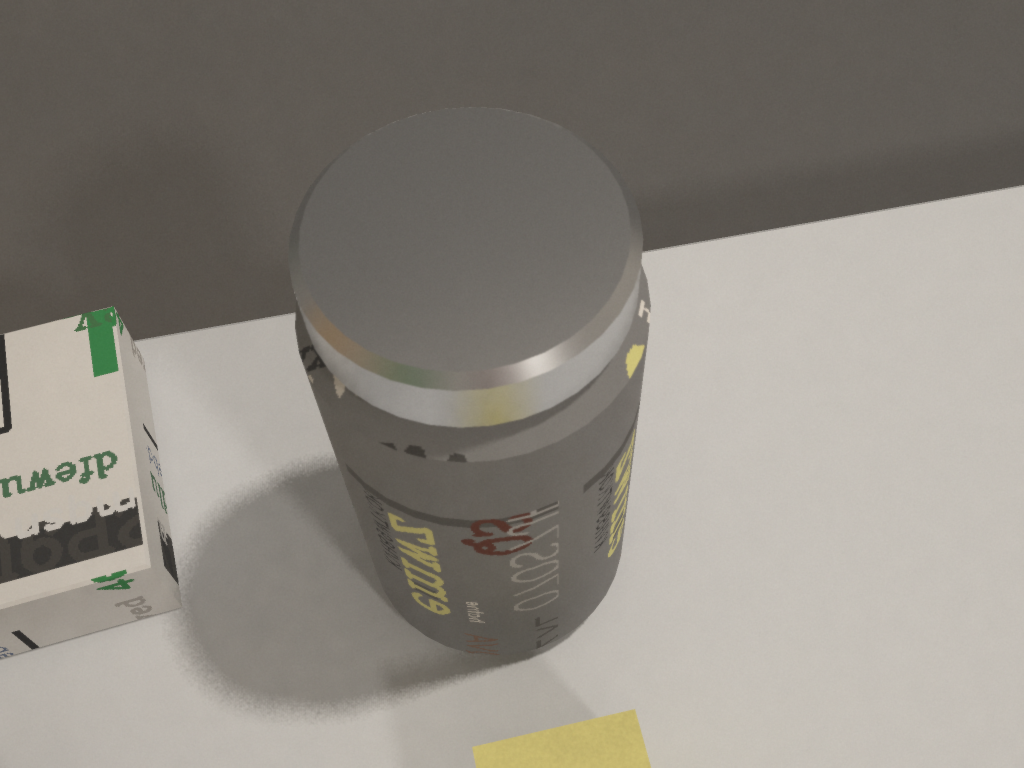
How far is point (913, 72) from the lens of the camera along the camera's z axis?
44.1 centimetres

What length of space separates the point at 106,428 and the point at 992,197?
0.820 feet

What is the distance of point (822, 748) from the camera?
259 mm

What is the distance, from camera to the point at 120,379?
28.3 centimetres

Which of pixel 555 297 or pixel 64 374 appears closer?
pixel 555 297

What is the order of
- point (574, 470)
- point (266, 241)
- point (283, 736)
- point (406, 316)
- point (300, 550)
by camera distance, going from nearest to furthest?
point (406, 316) < point (574, 470) < point (283, 736) < point (300, 550) < point (266, 241)

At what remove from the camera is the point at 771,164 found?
472 millimetres

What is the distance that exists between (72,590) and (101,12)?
184mm

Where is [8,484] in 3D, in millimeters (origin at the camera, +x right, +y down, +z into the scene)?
(-116, 23, 269)

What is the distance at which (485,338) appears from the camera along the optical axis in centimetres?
17.1

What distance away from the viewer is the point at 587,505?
214 mm

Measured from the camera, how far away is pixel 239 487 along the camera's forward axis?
29.7 centimetres

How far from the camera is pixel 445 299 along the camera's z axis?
17.5cm

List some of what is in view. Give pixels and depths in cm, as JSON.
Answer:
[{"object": "jar", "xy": [478, 365], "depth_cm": 16.8}]

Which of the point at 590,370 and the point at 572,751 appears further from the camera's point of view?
the point at 572,751

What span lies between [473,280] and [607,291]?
0.020m

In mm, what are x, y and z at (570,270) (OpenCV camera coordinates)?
(9, -17, 177)

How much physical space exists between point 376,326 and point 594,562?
0.092 meters
